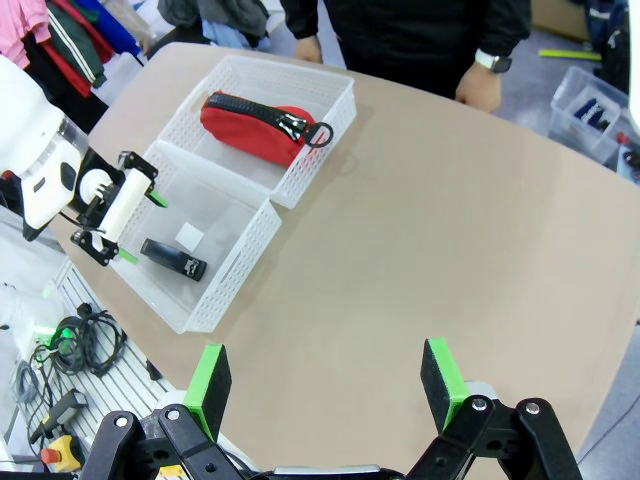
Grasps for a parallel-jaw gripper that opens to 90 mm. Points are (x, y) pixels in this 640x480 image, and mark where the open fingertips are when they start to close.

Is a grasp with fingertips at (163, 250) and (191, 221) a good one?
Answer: No

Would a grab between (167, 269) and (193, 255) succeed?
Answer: No

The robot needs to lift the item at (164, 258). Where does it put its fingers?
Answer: [[168, 275], [181, 245]]

